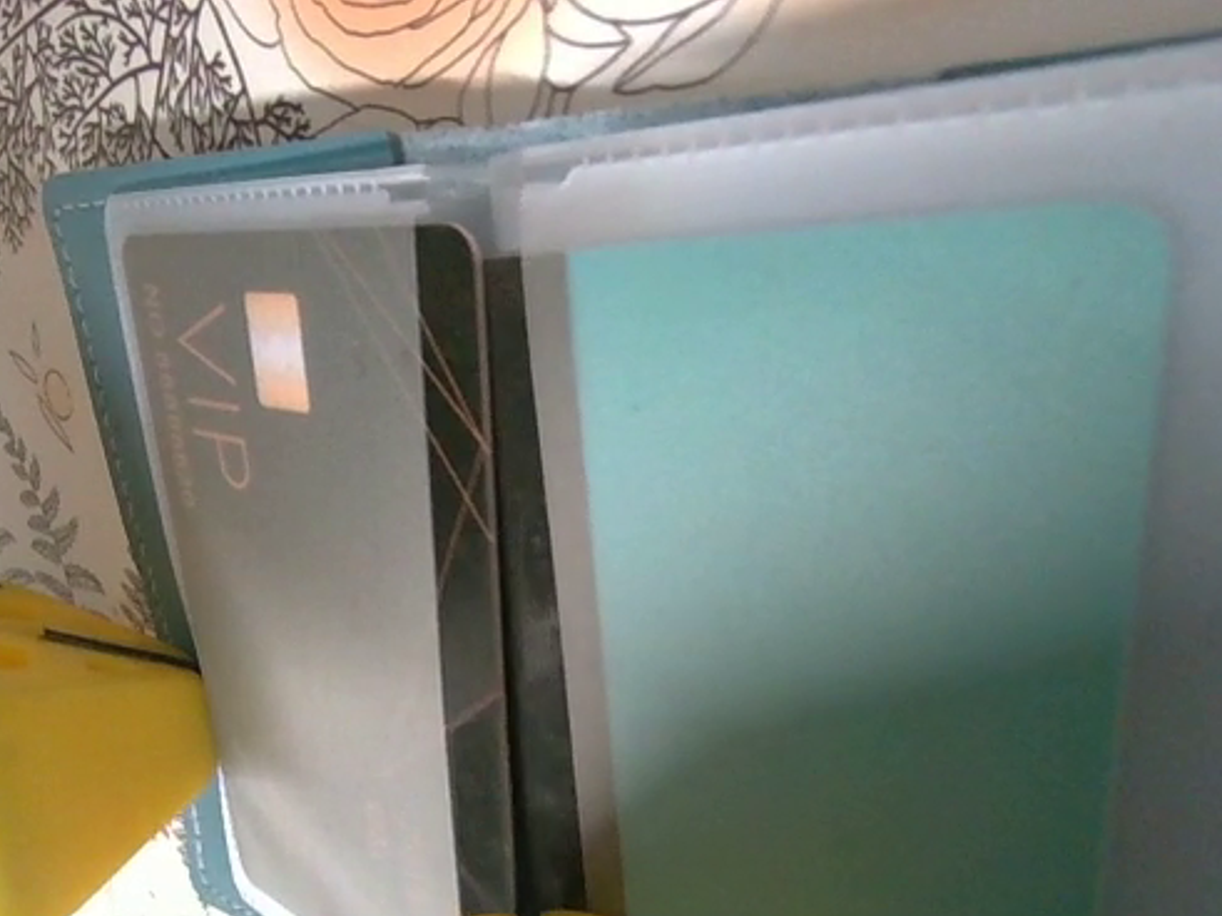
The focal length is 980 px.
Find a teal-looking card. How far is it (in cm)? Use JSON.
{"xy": [867, 439], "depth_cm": 5.8}
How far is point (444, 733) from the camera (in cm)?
9.2
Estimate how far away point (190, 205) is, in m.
0.094
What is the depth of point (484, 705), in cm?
8.7
